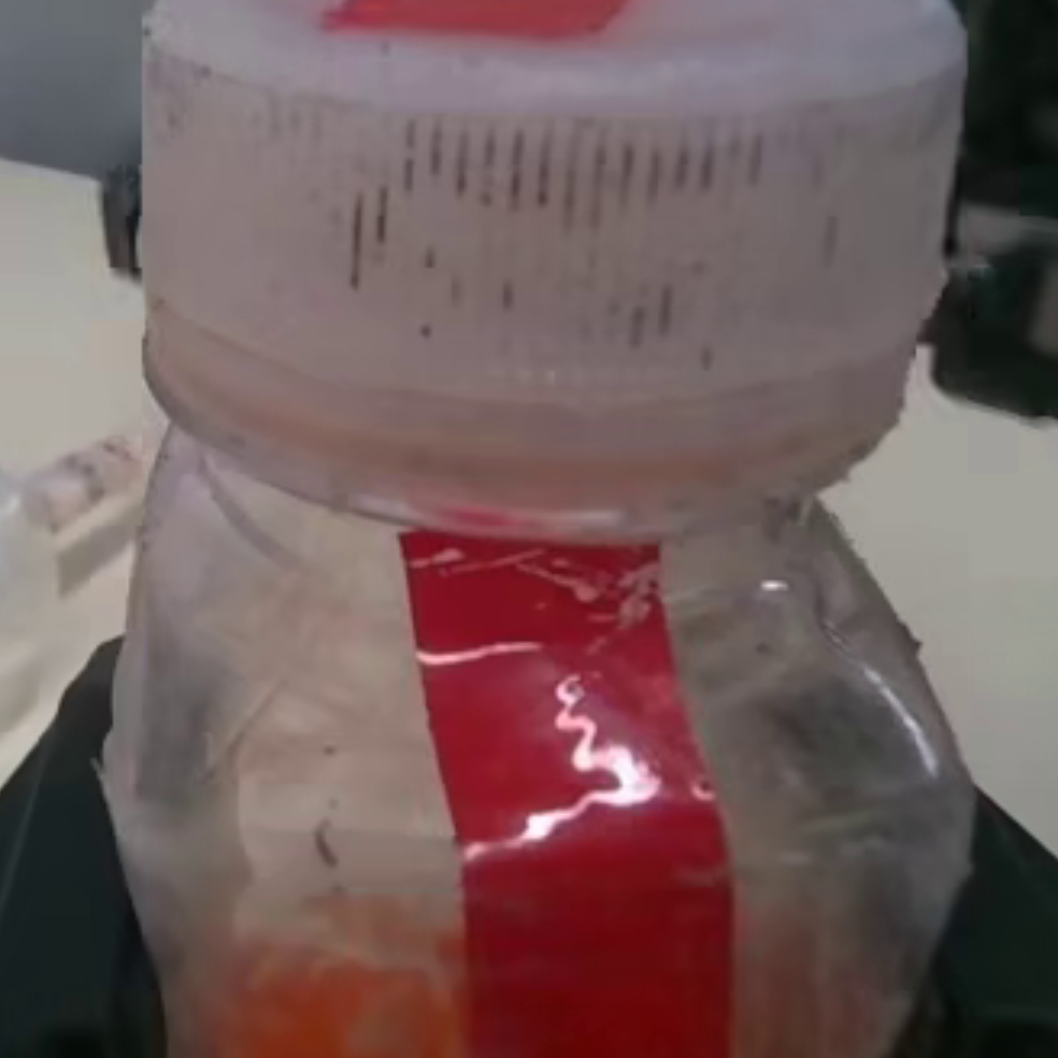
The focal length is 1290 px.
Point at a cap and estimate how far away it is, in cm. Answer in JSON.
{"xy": [617, 269], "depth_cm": 5.4}
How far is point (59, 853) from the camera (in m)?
0.067
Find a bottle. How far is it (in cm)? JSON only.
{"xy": [524, 914], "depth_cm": 5.6}
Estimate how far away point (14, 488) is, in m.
0.302
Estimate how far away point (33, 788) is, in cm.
7.1
